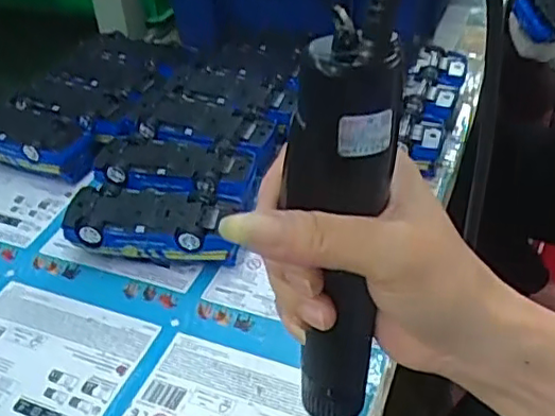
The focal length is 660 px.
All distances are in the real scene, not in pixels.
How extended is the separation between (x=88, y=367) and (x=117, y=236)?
9.6 centimetres

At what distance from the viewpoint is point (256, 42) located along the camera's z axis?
2.245 feet

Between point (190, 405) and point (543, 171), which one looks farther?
point (543, 171)

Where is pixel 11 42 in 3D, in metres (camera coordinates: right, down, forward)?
(-0.345, -0.214, 0.856)

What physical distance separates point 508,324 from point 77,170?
0.41 metres

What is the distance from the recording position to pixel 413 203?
27.6 cm

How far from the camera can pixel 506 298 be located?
11.16 inches

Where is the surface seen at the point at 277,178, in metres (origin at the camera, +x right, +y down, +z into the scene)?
(0.000, -0.012, 0.275)

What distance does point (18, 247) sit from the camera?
52.8 centimetres

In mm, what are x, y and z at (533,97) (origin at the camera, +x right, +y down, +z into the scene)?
(425, -184, 1101)

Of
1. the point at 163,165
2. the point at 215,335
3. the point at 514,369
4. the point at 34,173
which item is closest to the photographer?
the point at 514,369

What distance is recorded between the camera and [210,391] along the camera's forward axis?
0.41m

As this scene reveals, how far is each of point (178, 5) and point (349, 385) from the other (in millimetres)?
563

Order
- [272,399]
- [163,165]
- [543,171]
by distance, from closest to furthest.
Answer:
[272,399] < [163,165] < [543,171]

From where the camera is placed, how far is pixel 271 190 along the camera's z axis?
27.8cm

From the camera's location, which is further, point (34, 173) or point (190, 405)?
point (34, 173)

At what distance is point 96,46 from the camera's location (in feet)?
2.33

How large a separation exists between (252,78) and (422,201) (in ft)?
1.27

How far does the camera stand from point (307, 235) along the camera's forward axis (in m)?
0.25

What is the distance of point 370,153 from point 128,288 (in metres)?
0.29

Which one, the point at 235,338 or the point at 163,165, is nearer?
the point at 235,338

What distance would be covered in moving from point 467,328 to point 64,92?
486 millimetres

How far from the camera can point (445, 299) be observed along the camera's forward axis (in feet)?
0.85
